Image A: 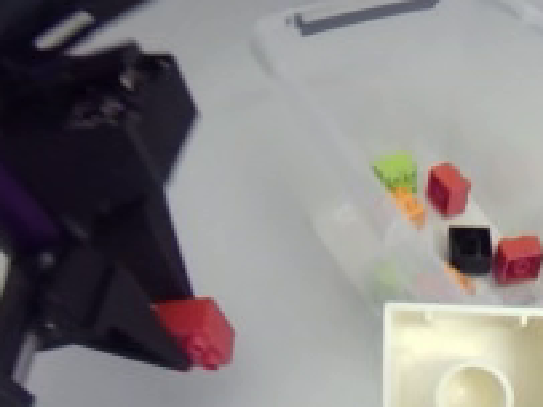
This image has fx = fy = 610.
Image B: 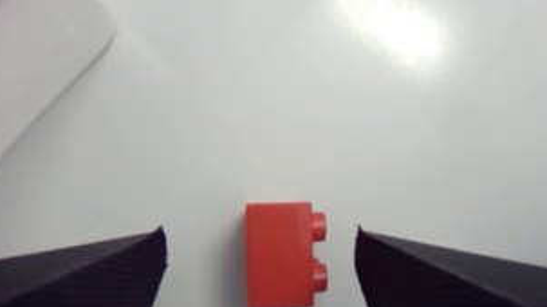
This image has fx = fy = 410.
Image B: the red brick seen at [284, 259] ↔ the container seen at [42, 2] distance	0.151 metres
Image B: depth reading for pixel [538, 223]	0.150 metres
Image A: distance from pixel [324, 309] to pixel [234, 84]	0.320 metres
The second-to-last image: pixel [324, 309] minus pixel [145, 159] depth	0.252 metres
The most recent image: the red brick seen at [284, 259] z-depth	0.114 metres
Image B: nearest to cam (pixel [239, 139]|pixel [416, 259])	pixel [416, 259]
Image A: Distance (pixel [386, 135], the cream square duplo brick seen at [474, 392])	0.404 metres
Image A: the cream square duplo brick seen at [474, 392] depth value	0.090 metres
